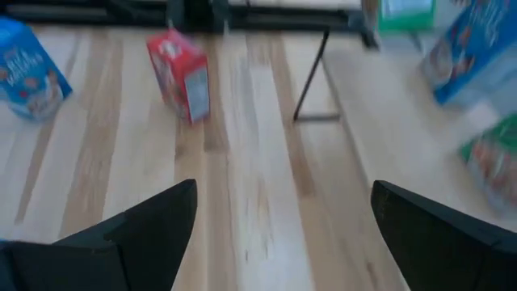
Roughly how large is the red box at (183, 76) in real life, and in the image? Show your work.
Physical span ≈ 13.6 cm
Opposite edges: (168, 29), (198, 119)
Span in the image = sqrt((198 - 168)^2 + (119 - 29)^2) = 95 px
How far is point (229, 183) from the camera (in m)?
0.385
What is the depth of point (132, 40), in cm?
50.8
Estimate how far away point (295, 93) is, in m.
0.492
